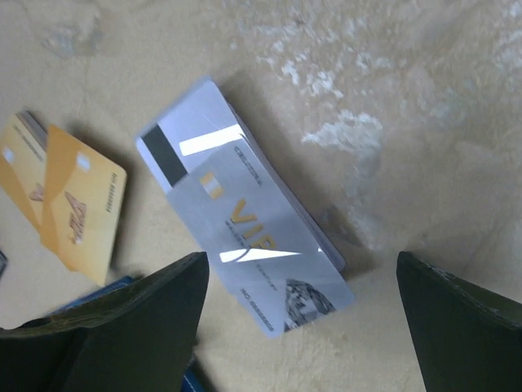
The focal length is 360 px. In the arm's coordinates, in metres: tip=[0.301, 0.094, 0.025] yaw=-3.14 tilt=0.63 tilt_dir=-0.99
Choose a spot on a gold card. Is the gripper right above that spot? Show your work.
Gold card: at (84, 177)
Where the gripper would land: (303, 261)
Error right in the image ≈ -0.127 m
Error up in the image ≈ 0.025 m
Image right, in the arm's axes = (cos(yaw), sin(yaw)) = (cos(-3.14), sin(-3.14)) = (-1.000, -0.002)
Image up, in the arm's axes = (-sin(yaw), cos(yaw)) = (0.002, -1.000)
Move = error right · image right + error up · image up = -0.127 · (-1.000, -0.002) + 0.025 · (0.002, -1.000) = (0.127, -0.025) m
Target = tip + move = (0.301, 0.094) + (0.127, -0.025) = (0.428, 0.069) m
Length of the move = √(0.127² + (-0.025)²) = 0.129 m
Lined up (within 0.02 m)? 0.129 ≥ 0.02, so no
